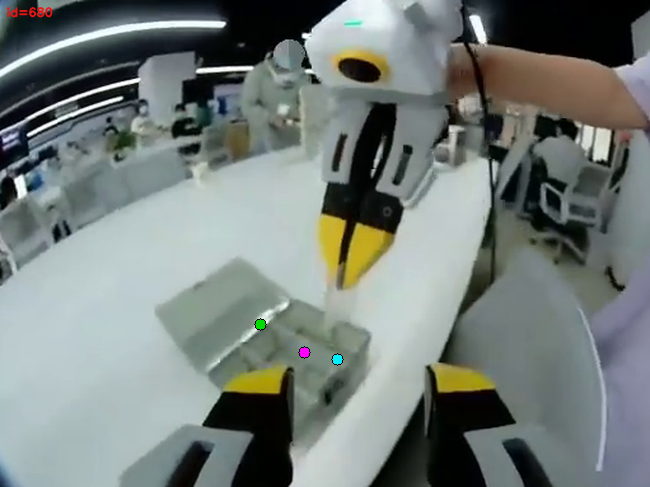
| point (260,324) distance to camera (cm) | 33.4 |
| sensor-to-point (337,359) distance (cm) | 27.2 |
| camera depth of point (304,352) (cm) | 29.1 |
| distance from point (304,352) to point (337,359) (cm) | 4.1 |
